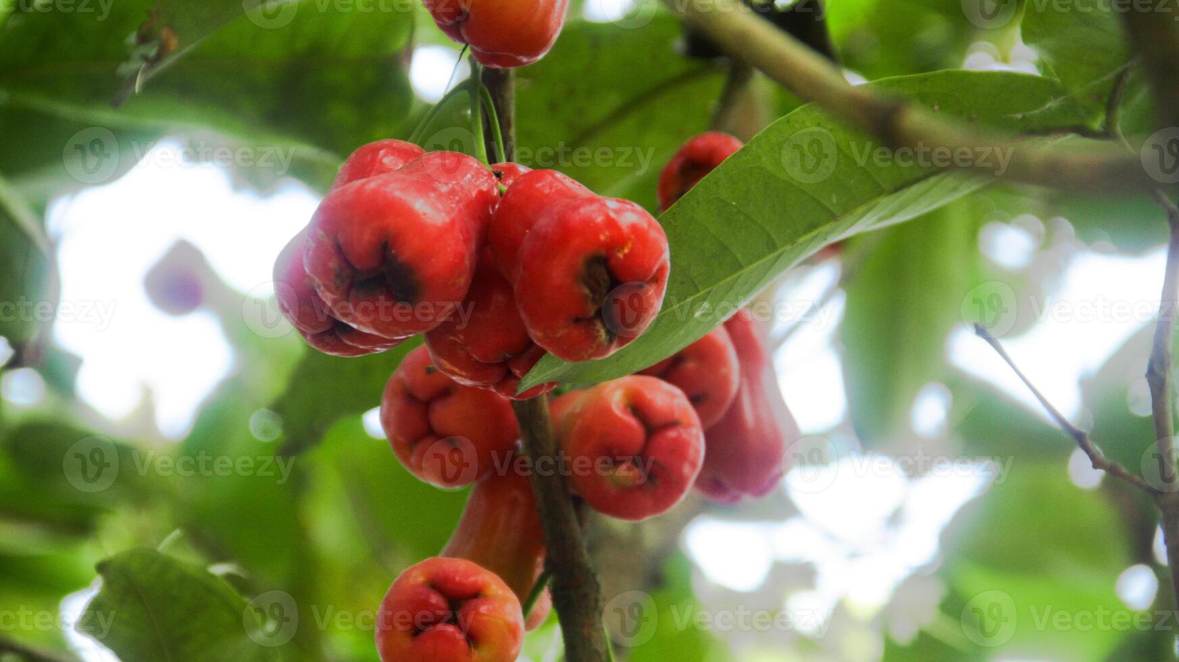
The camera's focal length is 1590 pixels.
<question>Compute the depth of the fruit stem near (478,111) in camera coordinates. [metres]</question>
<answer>around 0.394 metres</answer>
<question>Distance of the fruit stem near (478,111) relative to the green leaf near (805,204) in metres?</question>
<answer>around 0.085 metres</answer>
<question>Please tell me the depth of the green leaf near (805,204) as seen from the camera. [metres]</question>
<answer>around 0.400 metres</answer>
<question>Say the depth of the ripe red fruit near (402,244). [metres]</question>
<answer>around 0.340 metres</answer>
